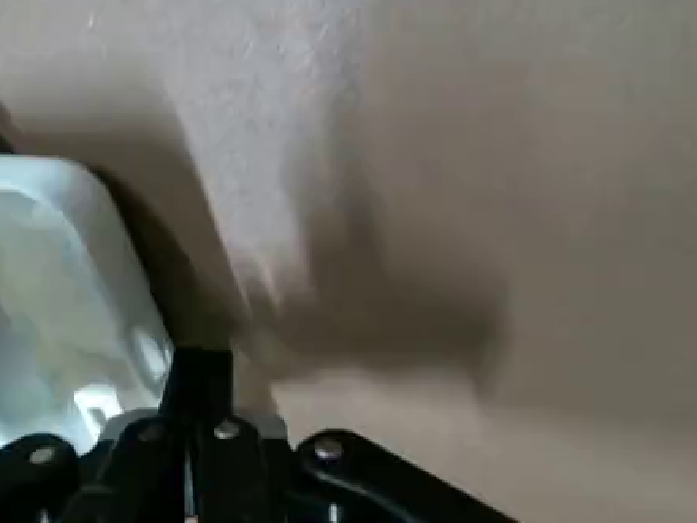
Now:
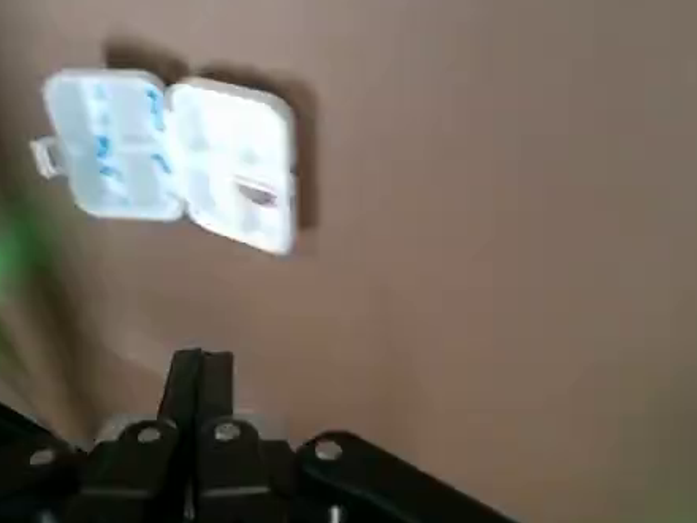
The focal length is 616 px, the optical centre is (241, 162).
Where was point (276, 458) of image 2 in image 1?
on the gripper
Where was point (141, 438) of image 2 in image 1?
on the gripper
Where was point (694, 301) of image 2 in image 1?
out of view
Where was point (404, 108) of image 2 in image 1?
[333, 153]
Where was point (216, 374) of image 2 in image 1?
on the gripper
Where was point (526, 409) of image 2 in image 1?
out of view
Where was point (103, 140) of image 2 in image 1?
out of view
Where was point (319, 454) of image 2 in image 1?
on the gripper
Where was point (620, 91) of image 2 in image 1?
out of view
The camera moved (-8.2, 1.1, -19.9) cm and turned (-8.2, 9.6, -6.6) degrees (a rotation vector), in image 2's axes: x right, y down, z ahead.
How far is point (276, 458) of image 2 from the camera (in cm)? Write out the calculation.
In image 1: it moves with the camera, so can't triangulate
Estimated depth ≈ 11.1 cm
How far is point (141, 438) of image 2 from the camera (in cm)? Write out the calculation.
In image 1: it moves with the camera, so can't triangulate
Estimated depth ≈ 10.7 cm
